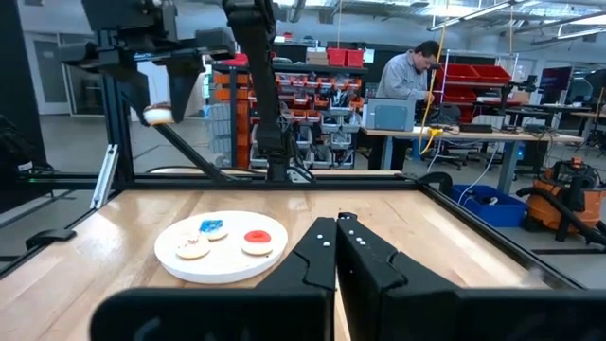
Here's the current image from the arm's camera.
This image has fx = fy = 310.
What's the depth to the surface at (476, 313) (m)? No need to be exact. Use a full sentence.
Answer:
The z-distance from the camera to the surface at (476, 313) is 0.04 meters.
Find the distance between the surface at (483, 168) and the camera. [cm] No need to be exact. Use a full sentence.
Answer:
The estimated depth of the surface at (483, 168) from the camera is 364 centimeters.
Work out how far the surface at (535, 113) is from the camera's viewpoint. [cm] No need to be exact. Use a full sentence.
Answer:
Seen from the camera, the surface at (535, 113) lies at a depth of 322 centimeters.
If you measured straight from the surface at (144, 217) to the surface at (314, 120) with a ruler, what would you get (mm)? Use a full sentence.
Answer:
A straight line from the surface at (144, 217) to the surface at (314, 120) would be 1898 millimeters long.
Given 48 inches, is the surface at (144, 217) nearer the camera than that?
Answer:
yes
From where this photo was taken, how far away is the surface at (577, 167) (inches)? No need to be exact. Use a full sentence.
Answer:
The distance from the camera to the surface at (577, 167) is 88 inches.
